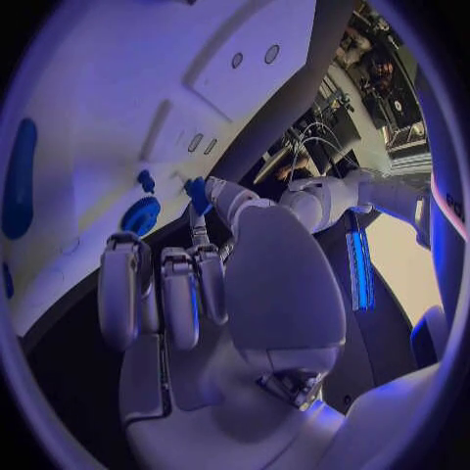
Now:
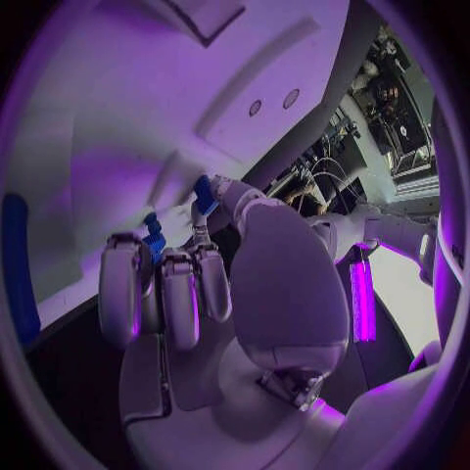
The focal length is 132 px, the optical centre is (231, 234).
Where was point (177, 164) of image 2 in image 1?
[168, 116]
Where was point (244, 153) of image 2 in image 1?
[231, 110]
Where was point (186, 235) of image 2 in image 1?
[181, 205]
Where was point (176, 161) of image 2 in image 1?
[167, 113]
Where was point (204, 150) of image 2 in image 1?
[192, 102]
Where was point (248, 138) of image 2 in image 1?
[234, 93]
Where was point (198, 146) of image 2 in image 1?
[186, 98]
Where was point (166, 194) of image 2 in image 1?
[159, 146]
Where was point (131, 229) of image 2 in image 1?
[126, 189]
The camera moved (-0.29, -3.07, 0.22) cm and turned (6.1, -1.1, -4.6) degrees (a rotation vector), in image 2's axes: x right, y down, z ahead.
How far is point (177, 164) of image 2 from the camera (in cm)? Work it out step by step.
In image 1: (168, 116)
Lens distortion: too large to triangulate
Estimated depth: about 8.9 cm
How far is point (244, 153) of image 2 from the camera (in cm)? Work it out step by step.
In image 1: (231, 110)
Lens distortion: too large to triangulate
Estimated depth: about 14.9 cm
